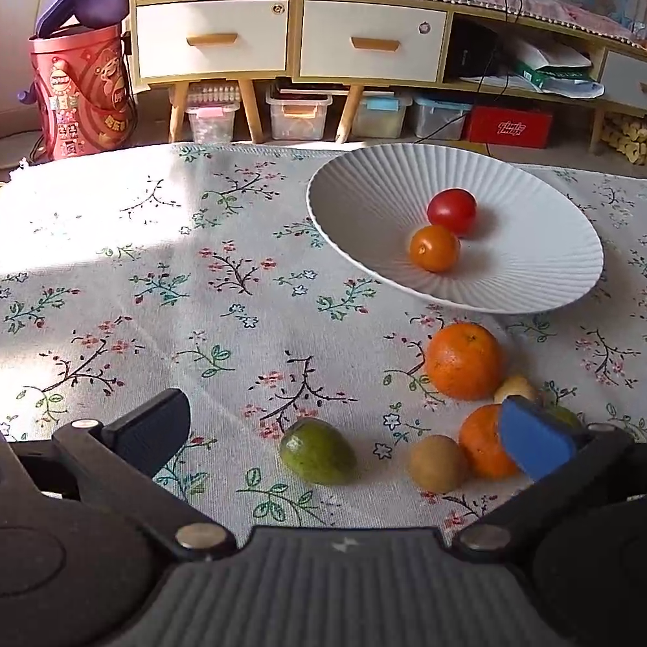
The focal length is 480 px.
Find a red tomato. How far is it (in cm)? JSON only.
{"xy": [454, 208], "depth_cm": 34.6}
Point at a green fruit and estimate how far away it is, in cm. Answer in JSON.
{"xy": [314, 448], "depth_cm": 19.5}
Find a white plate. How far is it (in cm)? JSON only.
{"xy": [533, 255], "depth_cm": 33.2}
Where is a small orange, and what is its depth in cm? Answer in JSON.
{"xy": [480, 436], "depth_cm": 20.7}
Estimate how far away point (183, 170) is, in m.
0.393
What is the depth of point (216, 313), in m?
0.280
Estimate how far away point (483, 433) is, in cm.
20.7
